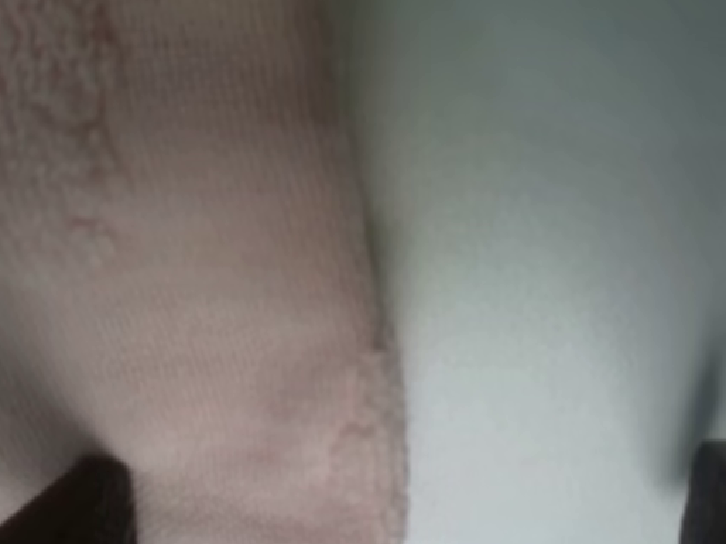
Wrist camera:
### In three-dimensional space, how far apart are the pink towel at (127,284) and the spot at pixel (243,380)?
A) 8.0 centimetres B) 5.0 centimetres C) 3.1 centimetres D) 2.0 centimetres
D)

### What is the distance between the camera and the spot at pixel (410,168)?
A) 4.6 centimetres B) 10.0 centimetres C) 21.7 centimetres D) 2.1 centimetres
B)

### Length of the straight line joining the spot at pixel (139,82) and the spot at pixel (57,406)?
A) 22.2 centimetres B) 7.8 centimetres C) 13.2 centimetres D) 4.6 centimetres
D)

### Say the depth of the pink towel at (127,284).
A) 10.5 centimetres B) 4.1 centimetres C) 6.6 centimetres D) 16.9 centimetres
A)

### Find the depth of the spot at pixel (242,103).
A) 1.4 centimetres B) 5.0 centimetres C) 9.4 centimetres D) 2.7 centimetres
C)

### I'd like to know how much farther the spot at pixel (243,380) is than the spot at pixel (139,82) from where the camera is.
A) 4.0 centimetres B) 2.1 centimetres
B)

